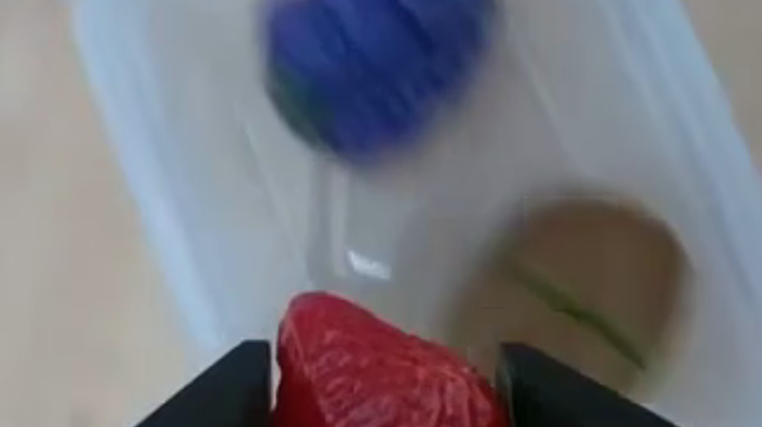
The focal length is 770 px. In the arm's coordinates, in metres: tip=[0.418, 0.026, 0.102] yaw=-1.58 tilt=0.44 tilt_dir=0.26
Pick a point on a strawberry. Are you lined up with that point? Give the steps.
Strawberry: pixel (373, 423)
Going straight down, the gripper lands at: (392, 383)
Gap right in the picture ≈ -0.002 m
Gap up in the picture ≈ -0.003 m
Picture right, in the arm's axes = (cos(yaw), sin(yaw)) = (cos(-1.58), sin(-1.58)) = (-0.009, -1.000)
Picture up, in the arm's axes = (-sin(yaw), cos(yaw)) = (1.000, -0.009)
Move = gap right · picture right + gap up · picture up = -0.002 · (-0.009, -1.000) + (-0.003) · (1.000, -0.009) = (-0.003, 0.002) m
Target = tip + move = (0.418, 0.026) + (-0.003, 0.002) = (0.415, 0.028) m
Length of the move = √((-0.003)² + 0.002²) = 0.004 m
Lined up (within 0.02 m)? 0.004 < 0.02, so yes
